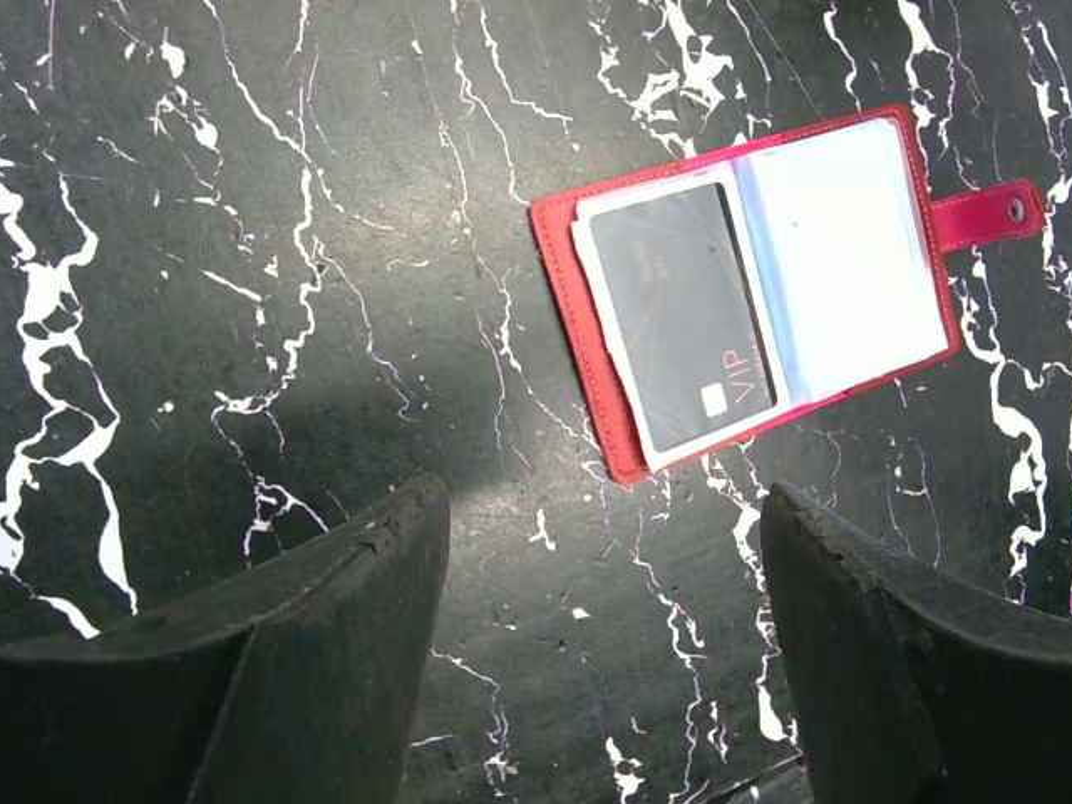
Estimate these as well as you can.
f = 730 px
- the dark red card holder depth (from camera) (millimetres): 279
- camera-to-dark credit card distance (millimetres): 253
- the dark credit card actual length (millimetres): 85
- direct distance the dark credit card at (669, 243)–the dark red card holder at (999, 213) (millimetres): 134
